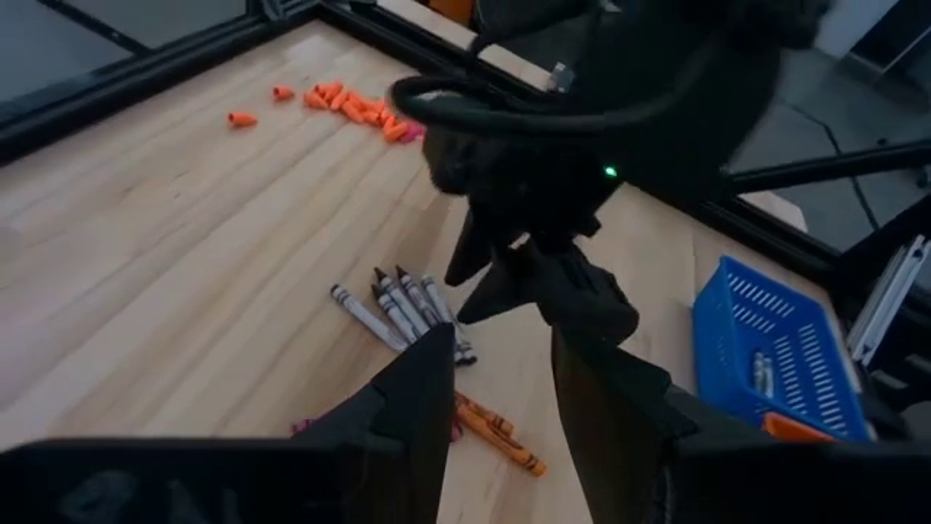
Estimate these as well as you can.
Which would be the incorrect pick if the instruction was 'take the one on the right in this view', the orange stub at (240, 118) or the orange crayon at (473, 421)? the orange stub
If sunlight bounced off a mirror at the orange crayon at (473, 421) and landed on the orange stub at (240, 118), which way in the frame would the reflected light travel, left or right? left
